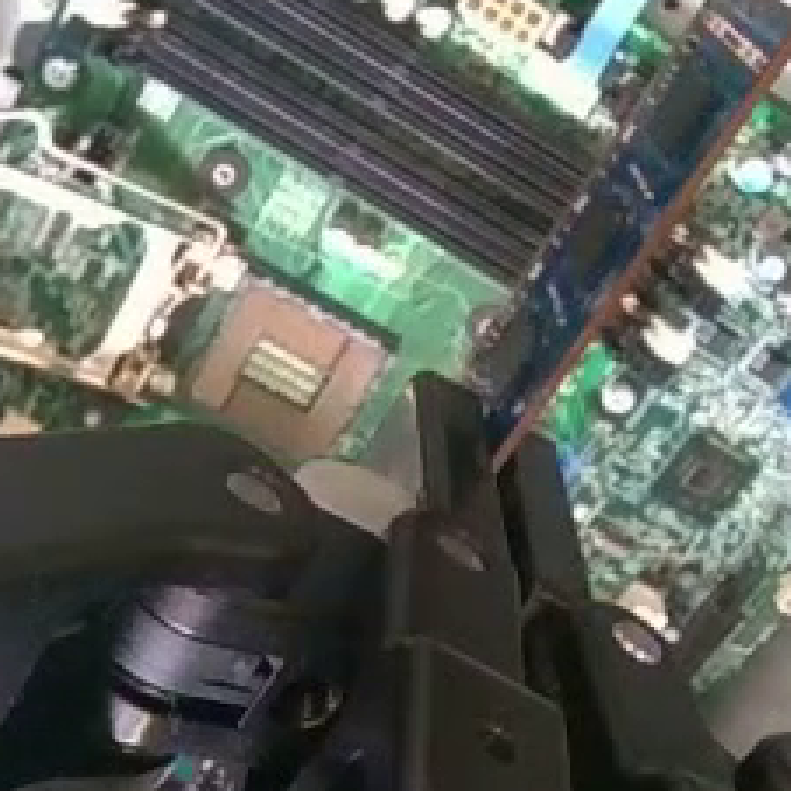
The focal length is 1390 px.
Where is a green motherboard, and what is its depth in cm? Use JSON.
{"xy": [271, 253], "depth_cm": 34.0}
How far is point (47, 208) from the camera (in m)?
0.333
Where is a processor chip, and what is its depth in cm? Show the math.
Pixel: (288, 372)
Endpoints: (219, 336), (354, 411)
Apparent span = sqrt((354 - 219)**2 + (411 - 336)**2) = 154 px
True span ~ 3.9 cm
Depth = focal length * true span / apparent span = 1390 * 3.9 / 154 = 35.2 cm
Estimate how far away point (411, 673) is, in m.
0.100
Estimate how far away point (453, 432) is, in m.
0.148
